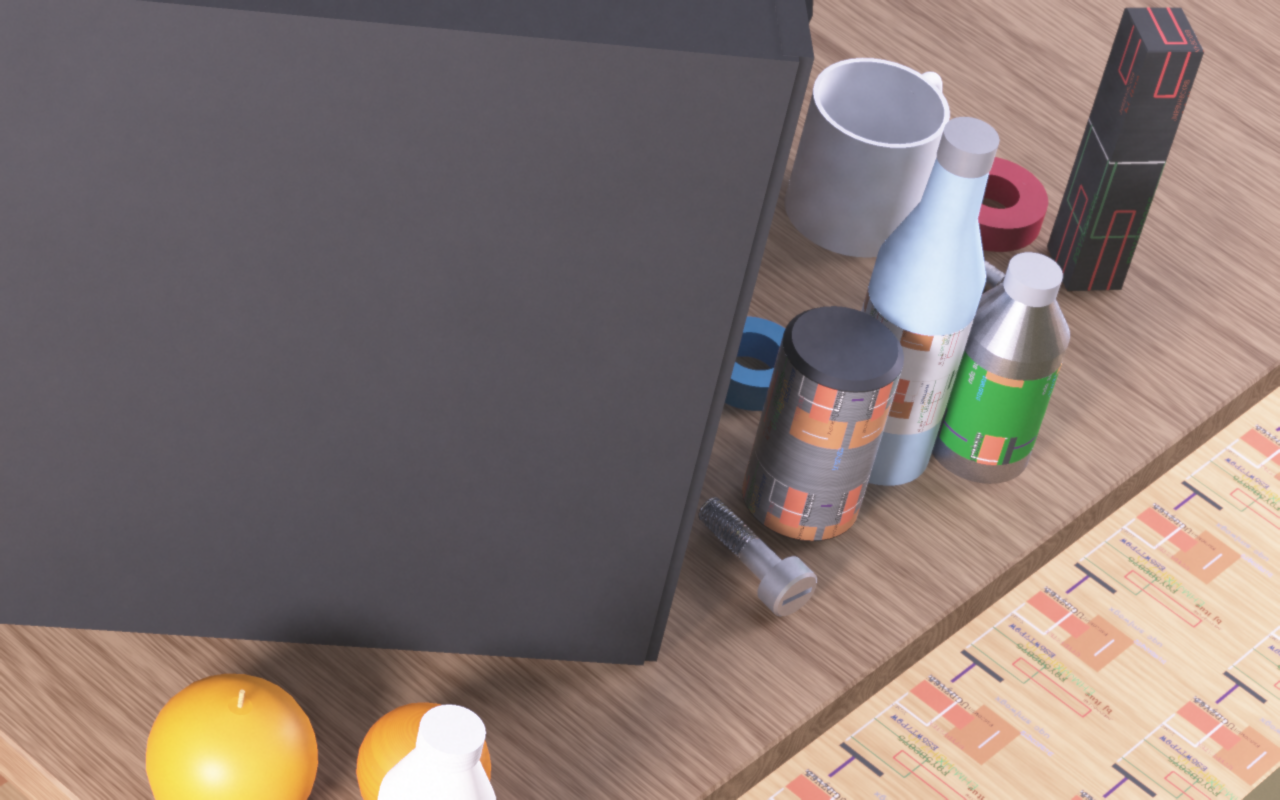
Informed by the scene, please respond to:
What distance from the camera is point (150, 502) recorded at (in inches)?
75.69

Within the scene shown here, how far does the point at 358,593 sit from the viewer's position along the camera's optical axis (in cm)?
197.9

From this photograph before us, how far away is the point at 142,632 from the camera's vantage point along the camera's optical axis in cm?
198.7

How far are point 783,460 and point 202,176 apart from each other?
1.425 feet

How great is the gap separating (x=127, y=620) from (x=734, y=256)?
1.260 feet

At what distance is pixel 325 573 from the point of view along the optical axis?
1967 mm

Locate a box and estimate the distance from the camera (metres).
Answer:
[1124,147], 2.240 metres

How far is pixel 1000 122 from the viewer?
7.954 ft

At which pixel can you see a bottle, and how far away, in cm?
(1005, 375), 212.5 cm

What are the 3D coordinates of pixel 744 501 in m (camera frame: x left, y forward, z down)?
(-0.058, 2.129, 0.056)

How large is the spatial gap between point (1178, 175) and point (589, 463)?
2.079 feet

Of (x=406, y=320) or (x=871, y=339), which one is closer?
(x=406, y=320)

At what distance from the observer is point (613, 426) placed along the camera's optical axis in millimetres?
1909

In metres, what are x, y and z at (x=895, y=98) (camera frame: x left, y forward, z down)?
(-0.153, 2.319, -0.181)

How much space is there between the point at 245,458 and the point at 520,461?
5.35 inches

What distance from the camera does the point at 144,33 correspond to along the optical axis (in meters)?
1.72

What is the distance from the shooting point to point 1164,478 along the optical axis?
3250 millimetres

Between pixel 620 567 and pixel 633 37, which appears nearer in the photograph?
pixel 633 37

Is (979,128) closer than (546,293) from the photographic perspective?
No
